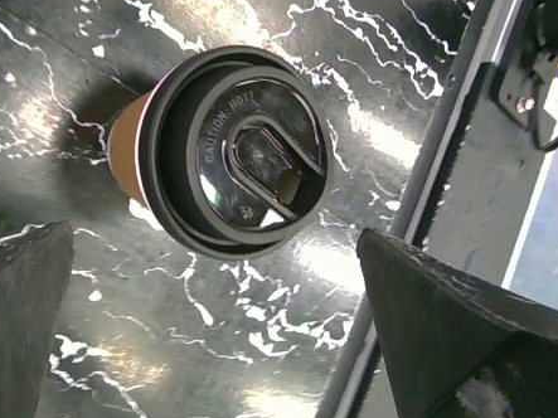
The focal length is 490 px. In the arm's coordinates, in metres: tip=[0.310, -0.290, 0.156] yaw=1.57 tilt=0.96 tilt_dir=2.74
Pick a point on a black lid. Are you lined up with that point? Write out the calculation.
Black lid: at (236, 145)
Where the gripper would land if it went straight down: (162, 223)
Error right in the image ~ 0.025 m
Error up in the image ~ 0.030 m
Image right, in the arm's axes = (cos(yaw), sin(yaw)) = (cos(1.57), sin(1.57)) = (0.001, 1.000)
Image up, in the arm's axes = (-sin(yaw), cos(yaw)) = (-1.000, 0.001)
Move = error right * image right + error up * image up = 0.025 * (0.001, 1.000) + 0.030 * (-1.000, 0.001) = (-0.030, 0.025) m
New position = tip + move = (0.310, -0.290) + (-0.030, 0.025) = (0.280, -0.265) m
Length of the move = sqrt((-0.030)**2 + 0.025**2) = 0.039 m
Lined up (within 0.02 m)? 0.039 >= 0.02, so no
